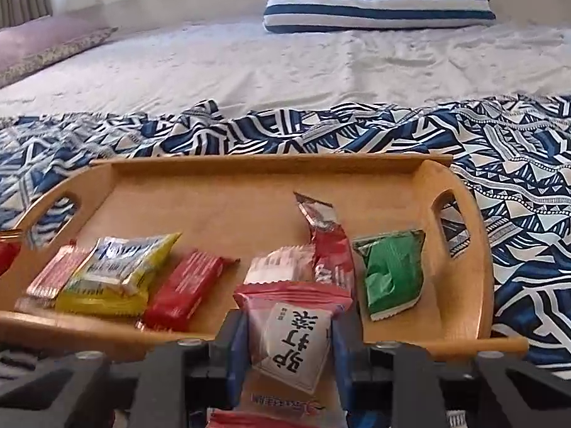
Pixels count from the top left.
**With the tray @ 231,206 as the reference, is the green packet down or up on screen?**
down

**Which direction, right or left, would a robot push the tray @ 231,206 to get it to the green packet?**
right

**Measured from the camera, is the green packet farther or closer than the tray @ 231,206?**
closer

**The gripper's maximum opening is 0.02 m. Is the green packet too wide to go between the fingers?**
yes

